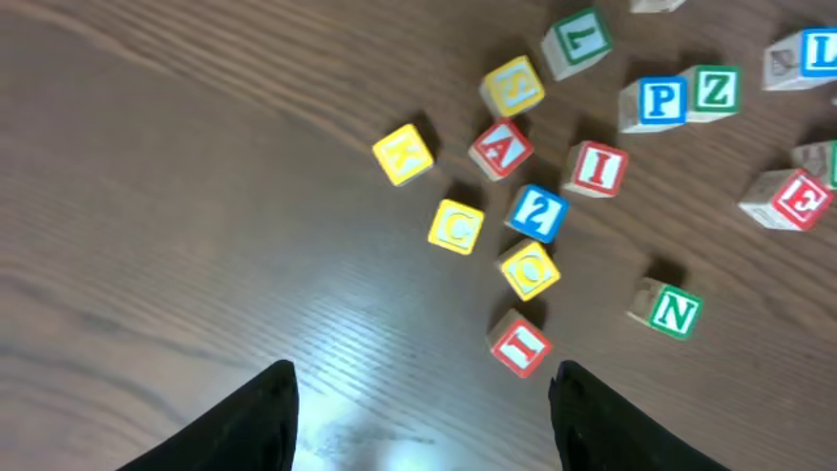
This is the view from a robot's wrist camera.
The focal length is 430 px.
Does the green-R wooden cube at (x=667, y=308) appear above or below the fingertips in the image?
above
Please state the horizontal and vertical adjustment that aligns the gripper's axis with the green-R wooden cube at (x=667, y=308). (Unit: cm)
16 cm right, 9 cm down
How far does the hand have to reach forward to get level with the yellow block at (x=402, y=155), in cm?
20 cm
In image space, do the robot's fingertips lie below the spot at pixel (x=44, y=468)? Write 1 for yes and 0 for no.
0
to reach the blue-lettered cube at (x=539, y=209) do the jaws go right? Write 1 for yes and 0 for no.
1
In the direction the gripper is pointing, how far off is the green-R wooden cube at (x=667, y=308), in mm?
158 mm
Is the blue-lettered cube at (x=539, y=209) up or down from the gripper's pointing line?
down
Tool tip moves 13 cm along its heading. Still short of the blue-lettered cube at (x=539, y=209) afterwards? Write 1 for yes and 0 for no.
1
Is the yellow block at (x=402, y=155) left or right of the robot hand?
left
